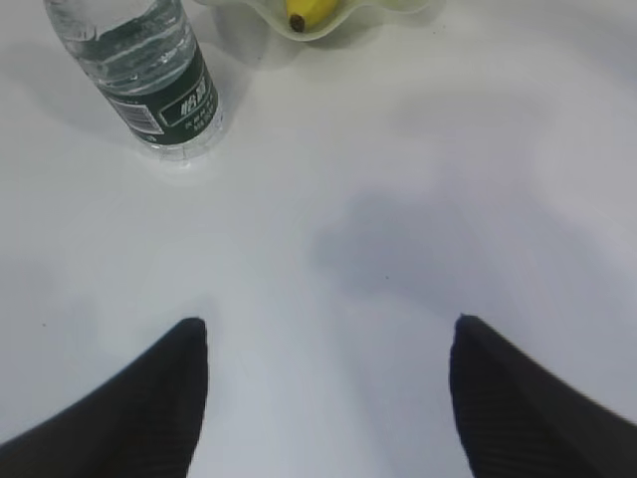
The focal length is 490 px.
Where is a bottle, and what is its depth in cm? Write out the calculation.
Pixel: (135, 47)
Endpoints: (98, 88), (197, 44)
Apparent span = sqrt((197 - 98)**2 + (88 - 44)**2) = 108 px
Physical span ~ 5.4 cm
Depth = focal length * physical span / apparent span = 490 * 5.4 / 108 = 24.5 cm
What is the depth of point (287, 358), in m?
0.282
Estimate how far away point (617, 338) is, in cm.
28.2
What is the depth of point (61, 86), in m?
0.345
